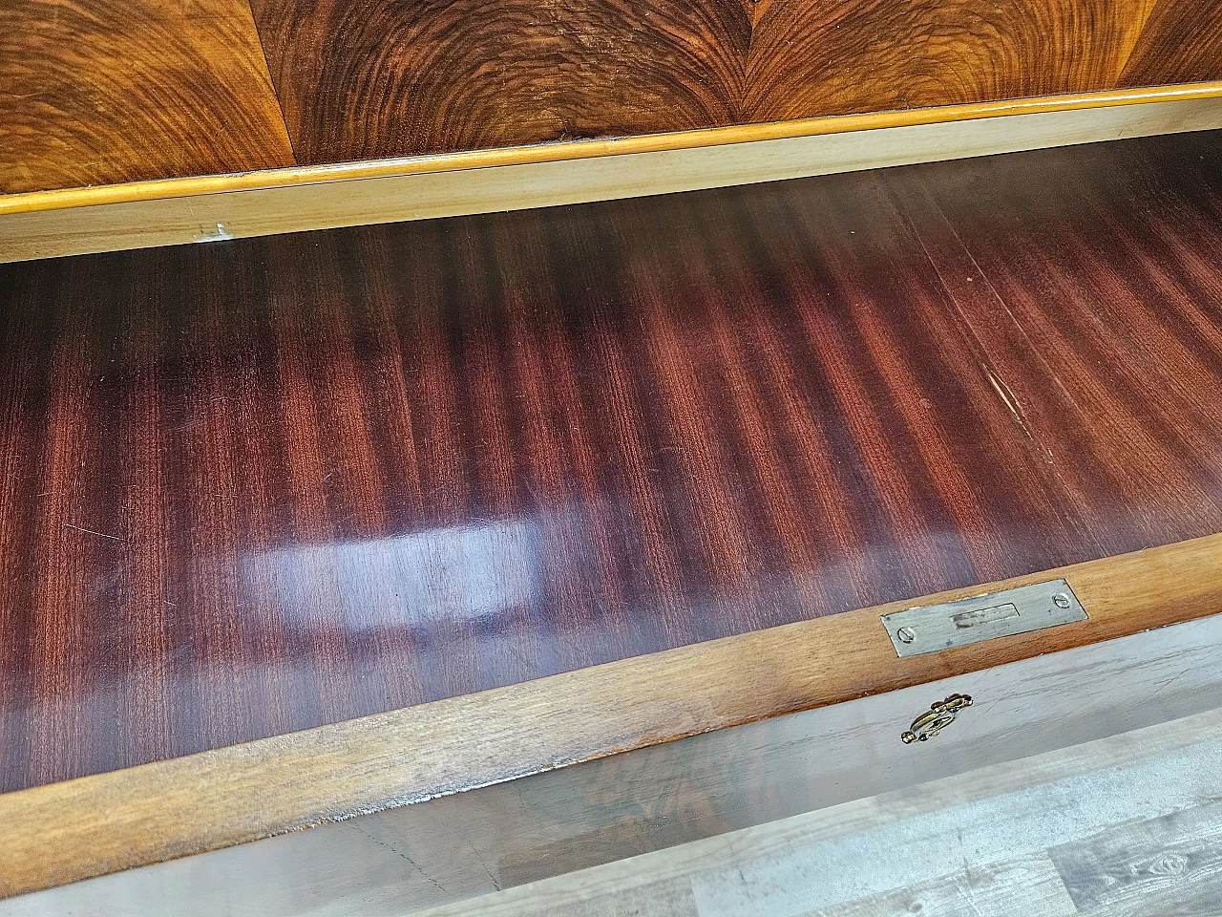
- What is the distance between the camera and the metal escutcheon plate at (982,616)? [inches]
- 19.5 inches
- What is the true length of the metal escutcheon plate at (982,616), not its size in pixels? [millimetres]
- 71 millimetres
